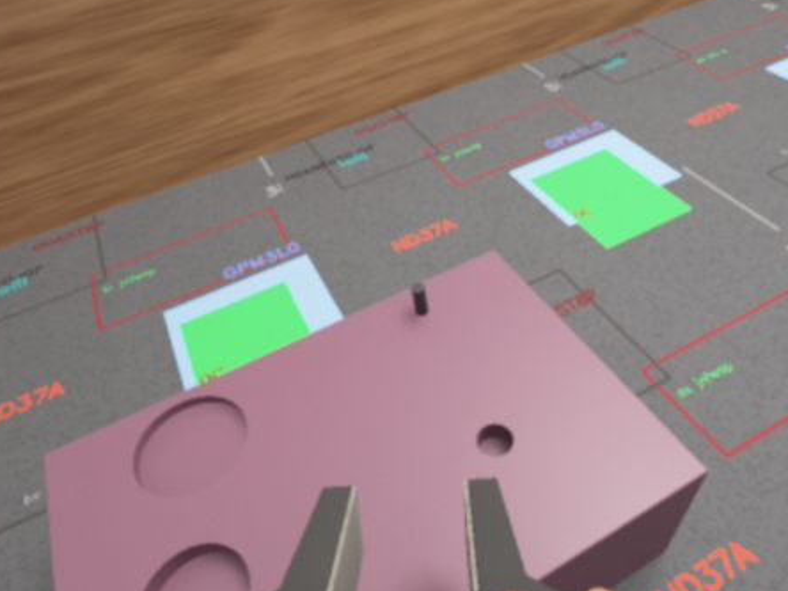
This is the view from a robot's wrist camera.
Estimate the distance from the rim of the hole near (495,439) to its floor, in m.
0.009

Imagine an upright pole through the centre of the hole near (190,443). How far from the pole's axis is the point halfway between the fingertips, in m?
0.099

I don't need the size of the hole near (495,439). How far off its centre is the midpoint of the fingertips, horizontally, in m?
0.047

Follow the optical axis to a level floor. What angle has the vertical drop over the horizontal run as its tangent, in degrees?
45

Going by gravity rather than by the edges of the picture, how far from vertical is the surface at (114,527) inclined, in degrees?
90

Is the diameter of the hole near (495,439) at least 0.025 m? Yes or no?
No

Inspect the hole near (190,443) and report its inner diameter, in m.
0.041

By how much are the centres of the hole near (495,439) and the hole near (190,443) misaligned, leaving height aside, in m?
0.109

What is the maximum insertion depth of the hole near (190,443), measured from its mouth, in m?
0.004

